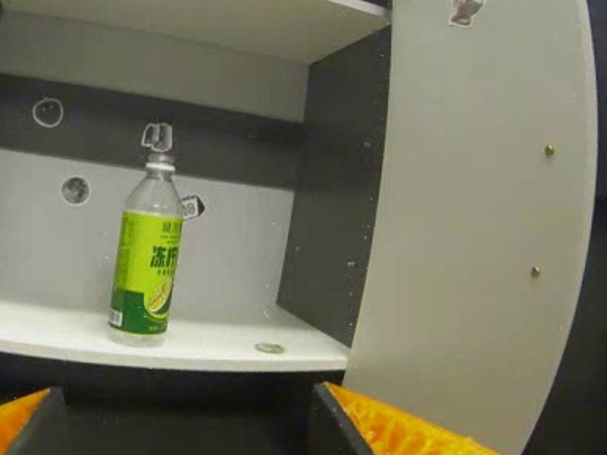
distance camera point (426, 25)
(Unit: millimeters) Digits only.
457
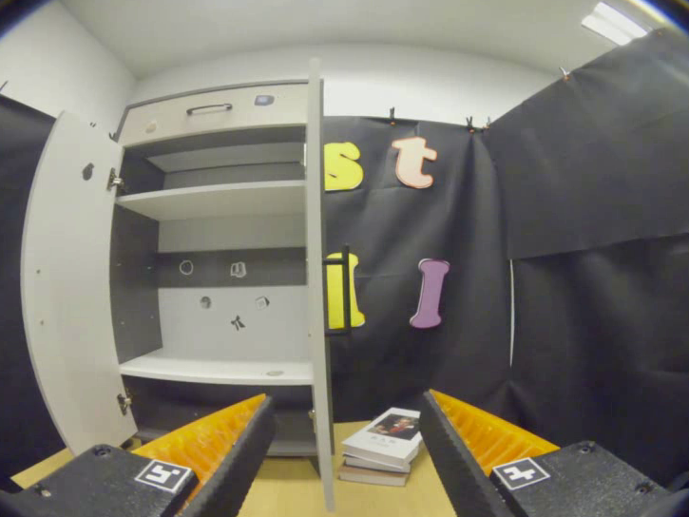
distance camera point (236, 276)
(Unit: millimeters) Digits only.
830
